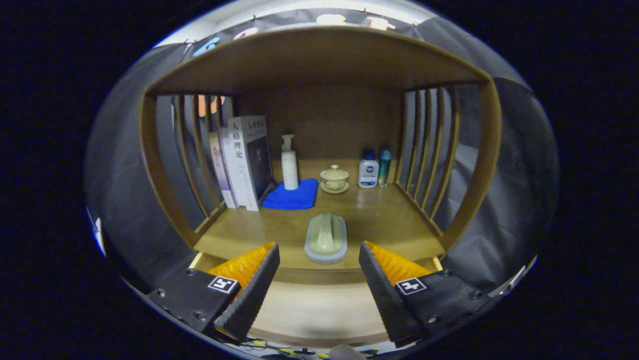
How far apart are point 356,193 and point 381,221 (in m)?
0.157

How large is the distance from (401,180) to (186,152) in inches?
24.03

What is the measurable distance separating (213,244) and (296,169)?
13.53 inches

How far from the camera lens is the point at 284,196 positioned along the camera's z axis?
457 mm

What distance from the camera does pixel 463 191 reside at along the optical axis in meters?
0.636

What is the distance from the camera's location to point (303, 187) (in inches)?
20.35

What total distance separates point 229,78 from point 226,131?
148mm

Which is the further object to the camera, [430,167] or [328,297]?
[430,167]

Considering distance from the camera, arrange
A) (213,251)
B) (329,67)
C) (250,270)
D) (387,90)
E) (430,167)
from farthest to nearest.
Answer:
(387,90) > (430,167) > (213,251) > (329,67) > (250,270)

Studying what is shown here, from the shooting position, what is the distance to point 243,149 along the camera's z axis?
0.330 meters

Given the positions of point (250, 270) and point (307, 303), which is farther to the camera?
point (307, 303)

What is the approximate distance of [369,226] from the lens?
0.352 m

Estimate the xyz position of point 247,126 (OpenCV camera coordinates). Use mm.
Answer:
(-183, -164, 334)

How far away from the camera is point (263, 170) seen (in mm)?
456

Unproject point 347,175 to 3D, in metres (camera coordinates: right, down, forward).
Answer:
(0.070, -0.039, 0.488)

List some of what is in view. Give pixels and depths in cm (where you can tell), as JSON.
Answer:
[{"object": "folded blue cloth", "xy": [293, 195], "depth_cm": 46.7}, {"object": "countertop", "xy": [394, 225], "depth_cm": 34.8}, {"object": "arched handle", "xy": [326, 237], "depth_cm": 25.7}, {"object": "slatted side rail", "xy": [429, 150], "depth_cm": 32.8}, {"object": "pulled-open drawer", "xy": [319, 310]}, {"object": "white pump bottle", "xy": [289, 162], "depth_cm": 47.7}]

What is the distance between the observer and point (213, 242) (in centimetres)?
28.5

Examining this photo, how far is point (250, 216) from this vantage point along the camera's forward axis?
1.263 ft
